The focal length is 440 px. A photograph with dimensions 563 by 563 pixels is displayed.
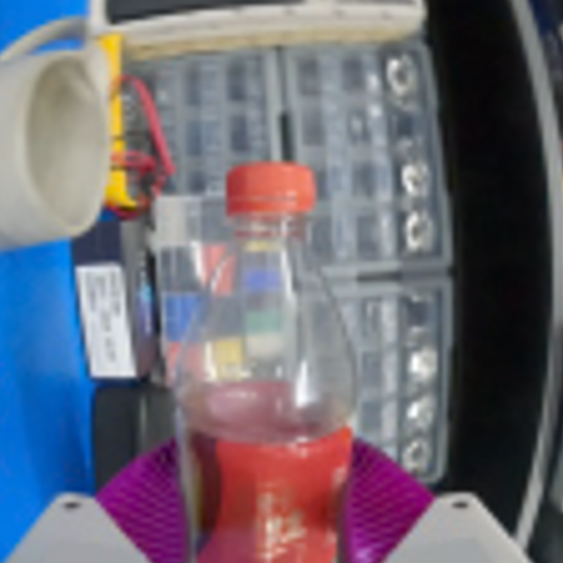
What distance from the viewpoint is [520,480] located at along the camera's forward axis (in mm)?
411

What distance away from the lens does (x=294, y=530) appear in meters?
0.103

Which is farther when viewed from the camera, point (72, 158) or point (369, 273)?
point (369, 273)

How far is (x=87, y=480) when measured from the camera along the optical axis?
13.42 inches

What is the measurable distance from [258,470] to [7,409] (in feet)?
0.758

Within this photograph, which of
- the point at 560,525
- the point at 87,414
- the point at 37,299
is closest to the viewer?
the point at 37,299

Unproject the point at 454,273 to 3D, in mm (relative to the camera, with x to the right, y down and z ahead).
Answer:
(267, -9, 640)

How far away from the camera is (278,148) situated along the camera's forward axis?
47.8cm

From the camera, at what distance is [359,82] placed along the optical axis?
0.468m

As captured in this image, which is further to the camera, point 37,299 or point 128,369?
point 128,369

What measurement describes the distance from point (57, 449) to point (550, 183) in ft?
1.611

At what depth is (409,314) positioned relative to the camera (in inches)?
19.82

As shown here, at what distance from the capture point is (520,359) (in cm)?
43.9

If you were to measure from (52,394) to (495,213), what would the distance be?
50.9 cm

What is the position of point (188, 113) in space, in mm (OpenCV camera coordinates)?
(-106, -194, 472)

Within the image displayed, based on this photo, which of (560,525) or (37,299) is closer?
(37,299)

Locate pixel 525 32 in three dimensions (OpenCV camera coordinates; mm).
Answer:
(250, -244, 336)

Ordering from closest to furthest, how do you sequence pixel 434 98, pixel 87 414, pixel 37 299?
1. pixel 37 299
2. pixel 87 414
3. pixel 434 98

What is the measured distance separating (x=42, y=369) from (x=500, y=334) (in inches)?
19.57

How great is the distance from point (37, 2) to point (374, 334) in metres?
0.490

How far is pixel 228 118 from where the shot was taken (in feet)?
1.552

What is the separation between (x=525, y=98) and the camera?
1.200 feet

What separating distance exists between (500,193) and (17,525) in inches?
22.41
